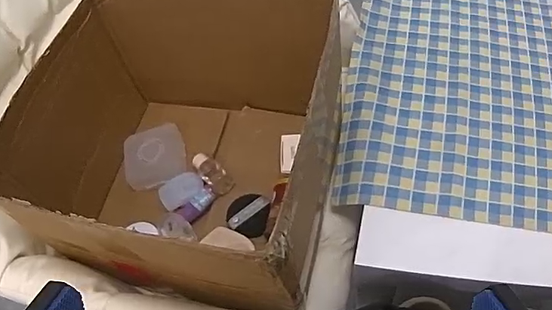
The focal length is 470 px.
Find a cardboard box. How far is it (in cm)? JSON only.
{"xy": [242, 65], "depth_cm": 56.1}
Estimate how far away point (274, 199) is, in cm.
51.4
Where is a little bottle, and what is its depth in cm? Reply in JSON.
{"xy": [213, 174], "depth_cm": 57.3}
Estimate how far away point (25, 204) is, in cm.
34.7
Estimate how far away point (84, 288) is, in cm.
41.8
